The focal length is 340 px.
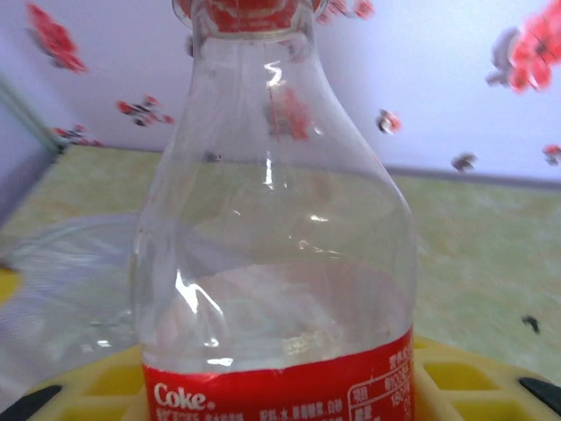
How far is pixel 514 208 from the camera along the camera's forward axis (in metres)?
0.52

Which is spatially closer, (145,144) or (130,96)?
(130,96)

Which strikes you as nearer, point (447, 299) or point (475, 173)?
point (447, 299)

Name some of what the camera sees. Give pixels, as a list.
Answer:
- bottle (272, 263)

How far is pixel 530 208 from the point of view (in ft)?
1.70

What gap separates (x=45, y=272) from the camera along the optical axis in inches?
10.85

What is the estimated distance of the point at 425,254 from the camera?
19.81 inches

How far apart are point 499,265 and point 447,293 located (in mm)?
88

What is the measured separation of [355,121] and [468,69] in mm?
172

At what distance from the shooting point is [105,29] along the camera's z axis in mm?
537

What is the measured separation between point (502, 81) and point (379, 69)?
159 millimetres

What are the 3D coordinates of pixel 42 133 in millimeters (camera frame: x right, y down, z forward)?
(-557, -179, 783)

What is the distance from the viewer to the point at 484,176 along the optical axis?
0.57 metres

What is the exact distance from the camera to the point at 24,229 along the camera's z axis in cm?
66.0

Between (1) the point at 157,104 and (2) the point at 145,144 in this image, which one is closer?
(1) the point at 157,104

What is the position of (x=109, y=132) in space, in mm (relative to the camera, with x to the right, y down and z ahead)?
(-381, -173, 744)

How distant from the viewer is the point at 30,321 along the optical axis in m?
0.29

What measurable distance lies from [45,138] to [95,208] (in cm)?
28.3
